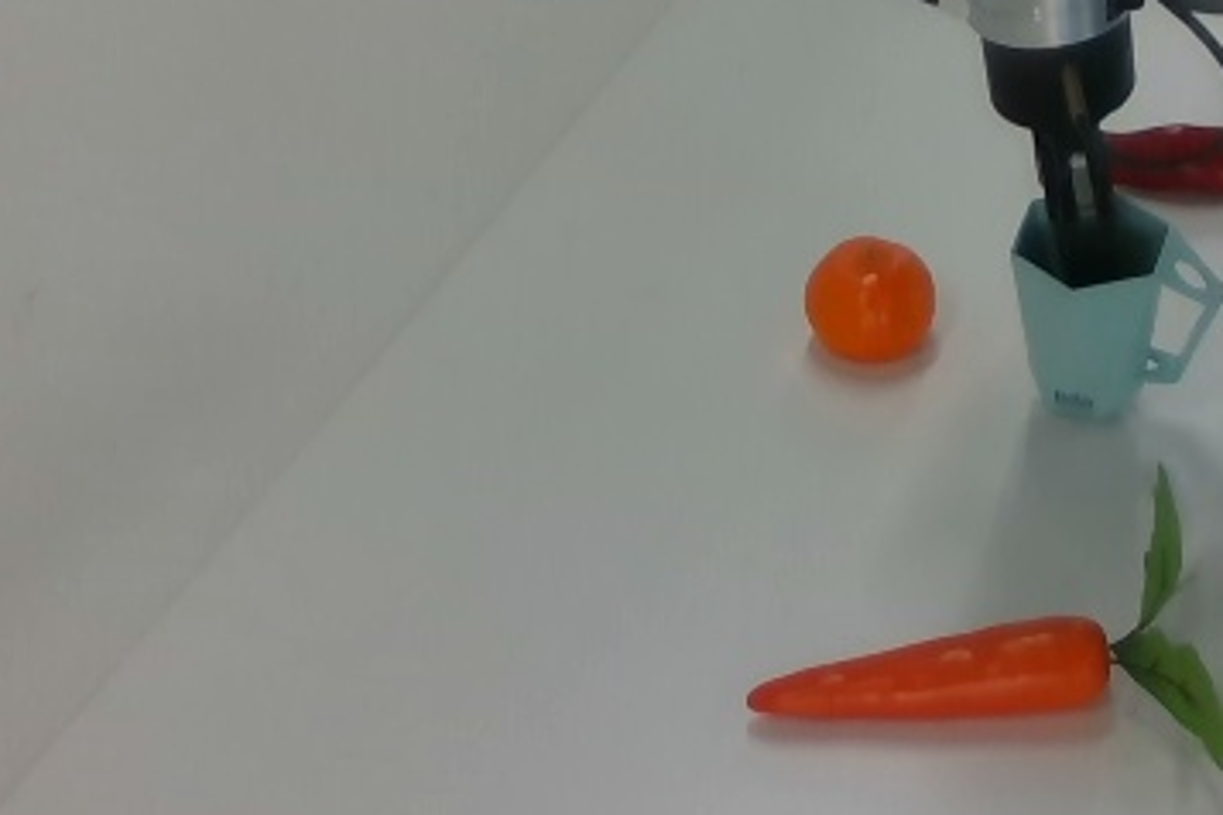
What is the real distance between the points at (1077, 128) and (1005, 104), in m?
0.038
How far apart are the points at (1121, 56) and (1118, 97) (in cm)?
2.1
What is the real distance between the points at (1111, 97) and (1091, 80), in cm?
1.9
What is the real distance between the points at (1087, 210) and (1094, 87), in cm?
6.3
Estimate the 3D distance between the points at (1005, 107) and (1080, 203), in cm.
6.1
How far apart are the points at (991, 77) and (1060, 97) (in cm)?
3.9
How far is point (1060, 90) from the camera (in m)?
1.027
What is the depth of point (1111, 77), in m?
1.030
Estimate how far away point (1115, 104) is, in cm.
104.1
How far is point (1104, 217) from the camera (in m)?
1.049
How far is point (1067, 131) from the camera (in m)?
1.043
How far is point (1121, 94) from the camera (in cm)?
104.1
